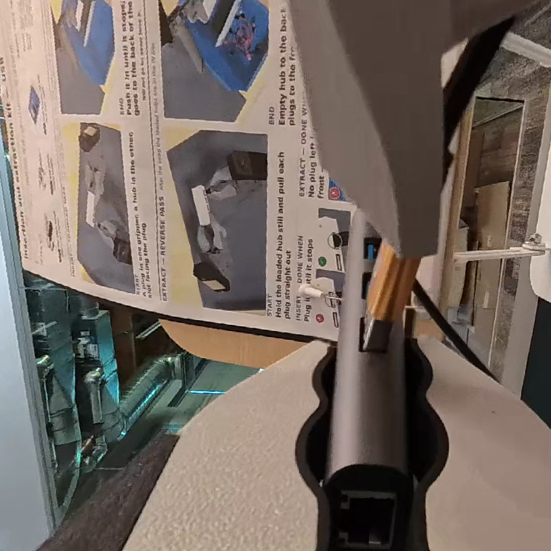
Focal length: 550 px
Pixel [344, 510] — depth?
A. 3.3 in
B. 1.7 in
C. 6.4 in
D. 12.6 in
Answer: A
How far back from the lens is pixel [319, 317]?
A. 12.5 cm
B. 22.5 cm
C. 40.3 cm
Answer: C
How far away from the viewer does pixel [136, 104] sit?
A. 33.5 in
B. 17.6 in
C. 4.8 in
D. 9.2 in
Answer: B
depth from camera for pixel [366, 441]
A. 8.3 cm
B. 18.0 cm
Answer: A
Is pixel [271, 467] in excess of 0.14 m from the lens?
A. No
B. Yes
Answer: A
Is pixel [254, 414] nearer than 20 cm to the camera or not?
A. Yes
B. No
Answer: A
